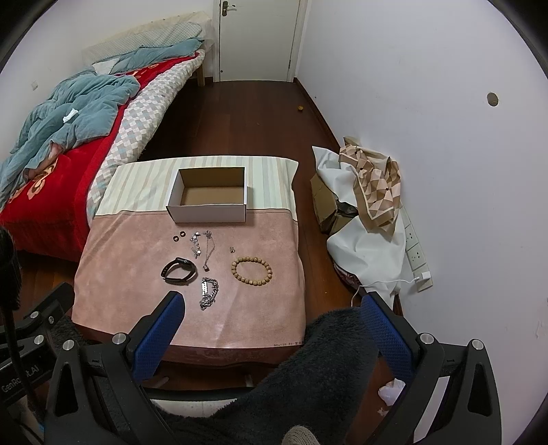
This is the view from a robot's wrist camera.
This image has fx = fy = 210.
Between the pink table cloth @ (x=130, y=260) and the patterned scarf @ (x=373, y=185), the one that comes first in depth is the pink table cloth.
Between the small earring @ (x=232, y=249) and the dark fleece sleeve @ (x=308, y=377), the one that comes first in depth is the dark fleece sleeve.
Between the spot at (x=149, y=332) and the empty white cardboard box @ (x=209, y=213), the one that comes first in depth is the spot at (x=149, y=332).
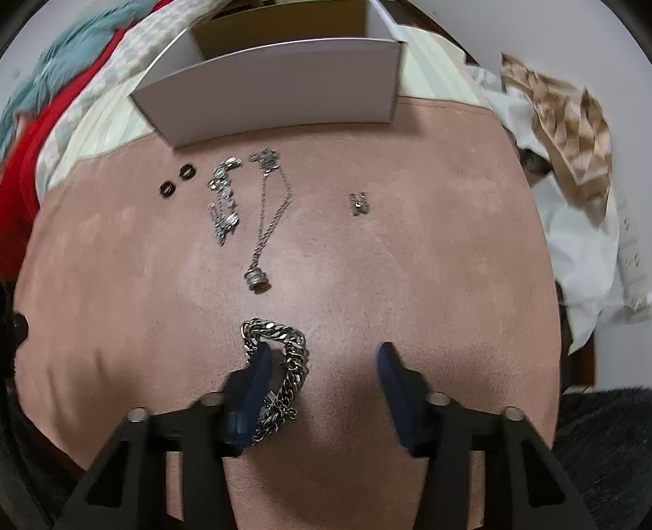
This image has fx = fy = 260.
Between the spot at (x=157, y=220) and the spot at (x=290, y=335), the one that comes first in depth is the spot at (x=290, y=335).
Between the spot at (x=239, y=209) and the spot at (x=483, y=342), the one that comes first in depth is the spot at (x=483, y=342).
Between the spot at (x=198, y=135) and the spot at (x=148, y=94), the one that comes first in depth is the spot at (x=148, y=94).
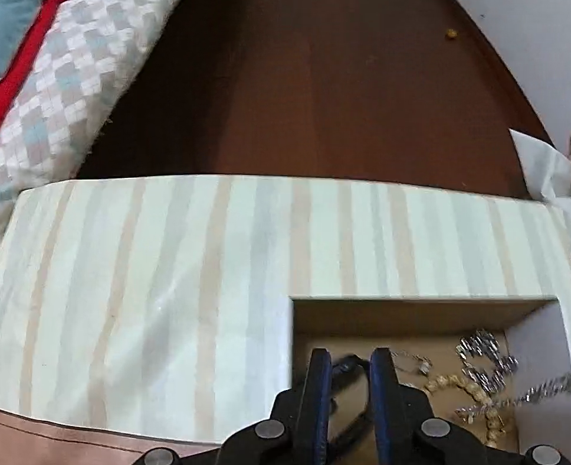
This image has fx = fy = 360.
Between the spot at (x=65, y=405) and the spot at (x=375, y=57), the one that comes first in depth is the spot at (x=65, y=405).
Between the spot at (x=258, y=380) and the open cardboard box @ (x=415, y=309), the one that comes first in depth is the open cardboard box @ (x=415, y=309).
Between the spot at (x=115, y=402) and the spot at (x=464, y=253), the one that comes first in depth is the spot at (x=115, y=402).
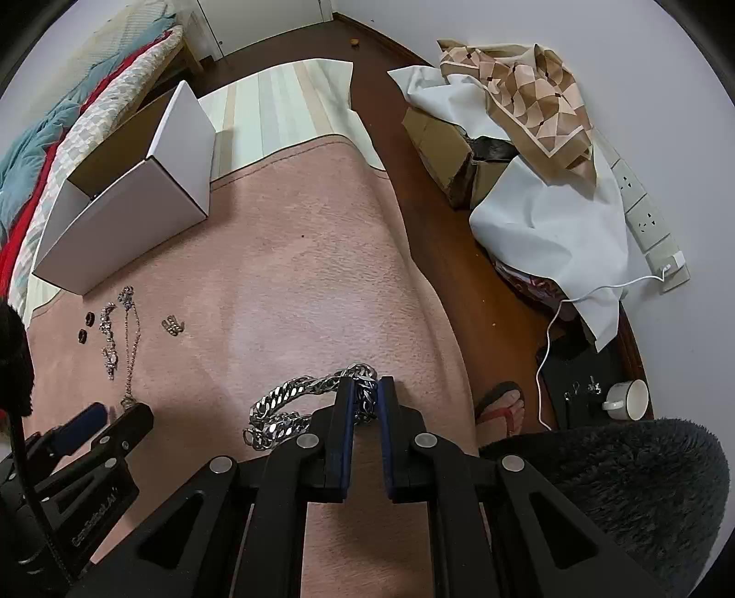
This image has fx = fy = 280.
Between the striped cloth @ (x=285, y=106) and the spot at (x=319, y=437), the one that comes first in depth is the spot at (x=319, y=437).
Between the spot at (x=278, y=200) and the spot at (x=452, y=308), the one that comes first in depth is the spot at (x=278, y=200).
Between the spot at (x=556, y=258) and the spot at (x=466, y=331), the one that comes first in depth is the spot at (x=556, y=258).
